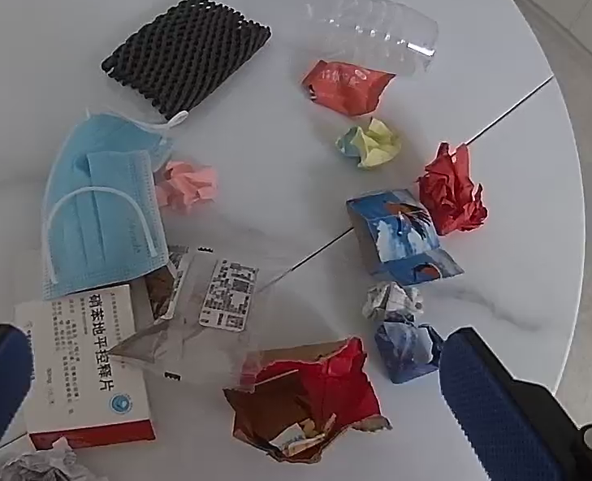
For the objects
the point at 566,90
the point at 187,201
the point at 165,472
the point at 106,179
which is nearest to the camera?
the point at 165,472

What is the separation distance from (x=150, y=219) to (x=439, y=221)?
0.20m

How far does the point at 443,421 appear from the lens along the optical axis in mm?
323

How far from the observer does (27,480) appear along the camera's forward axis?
228 mm

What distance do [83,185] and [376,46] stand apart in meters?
0.27

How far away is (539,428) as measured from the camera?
7.8 cm

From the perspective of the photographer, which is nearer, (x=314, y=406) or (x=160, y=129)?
(x=314, y=406)

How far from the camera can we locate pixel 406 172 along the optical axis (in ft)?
1.32

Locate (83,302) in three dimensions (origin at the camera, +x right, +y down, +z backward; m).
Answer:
(-0.137, 0.042, -0.305)

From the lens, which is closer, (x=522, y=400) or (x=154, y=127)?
(x=522, y=400)

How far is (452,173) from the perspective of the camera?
35.0 centimetres

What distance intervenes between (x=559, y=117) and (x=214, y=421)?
0.43 m

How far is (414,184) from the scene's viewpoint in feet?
1.30

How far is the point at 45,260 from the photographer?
0.31m

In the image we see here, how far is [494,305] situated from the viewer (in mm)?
363

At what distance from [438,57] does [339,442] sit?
36.8 centimetres

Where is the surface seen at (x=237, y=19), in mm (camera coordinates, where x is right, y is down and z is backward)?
(-51, -203, -429)

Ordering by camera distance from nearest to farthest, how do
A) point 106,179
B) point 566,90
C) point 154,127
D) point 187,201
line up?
point 106,179, point 187,201, point 154,127, point 566,90

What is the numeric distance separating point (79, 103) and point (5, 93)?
7.9cm

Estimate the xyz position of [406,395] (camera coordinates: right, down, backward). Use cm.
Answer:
(7.7, 10.6, -32.7)

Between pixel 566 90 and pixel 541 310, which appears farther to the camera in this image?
pixel 566 90

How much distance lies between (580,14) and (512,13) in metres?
1.45

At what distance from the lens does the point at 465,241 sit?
38.2 centimetres
